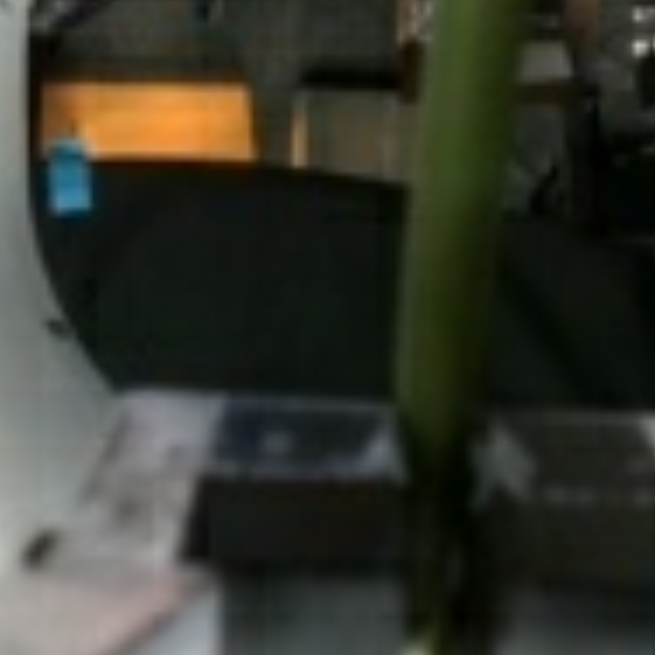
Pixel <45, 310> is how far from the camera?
I'd say 11.2 in.
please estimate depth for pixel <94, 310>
Estimated at 39.5 in.
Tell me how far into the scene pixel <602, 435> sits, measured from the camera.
Pixel <602, 435> sits about 2.7 in away.
